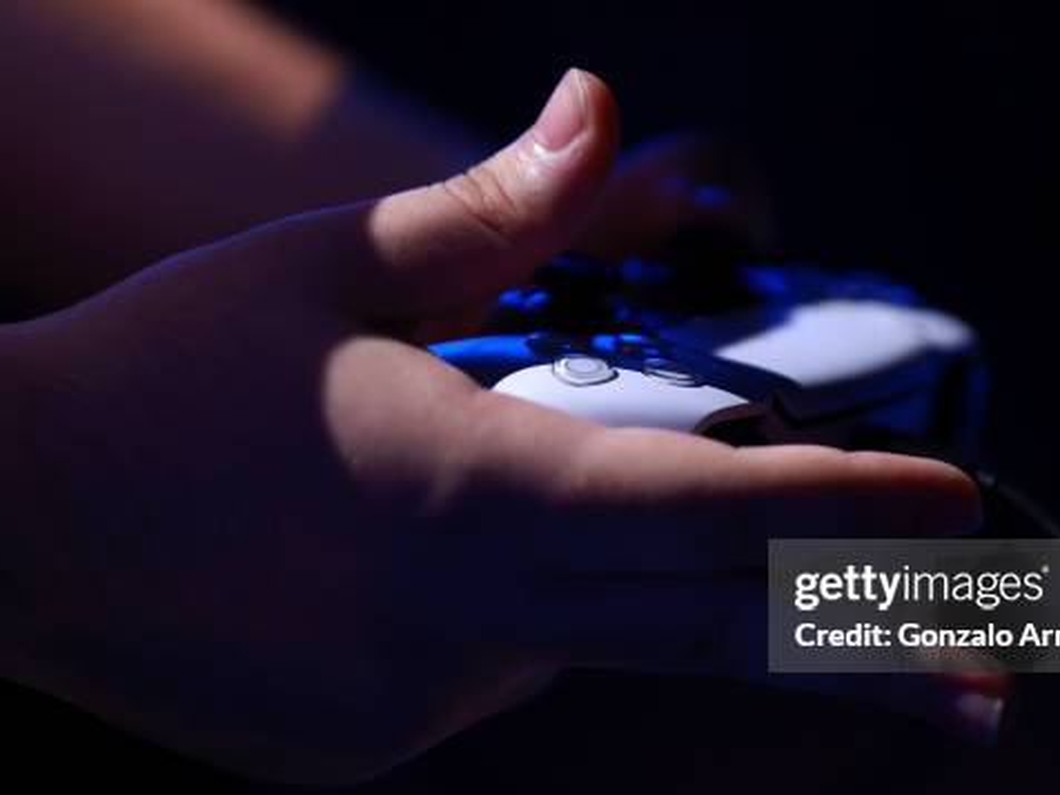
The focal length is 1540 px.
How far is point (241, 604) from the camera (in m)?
0.241
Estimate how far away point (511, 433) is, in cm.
23.5
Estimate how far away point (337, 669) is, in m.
0.244
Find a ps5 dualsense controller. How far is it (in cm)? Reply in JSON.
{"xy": [733, 352], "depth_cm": 29.6}
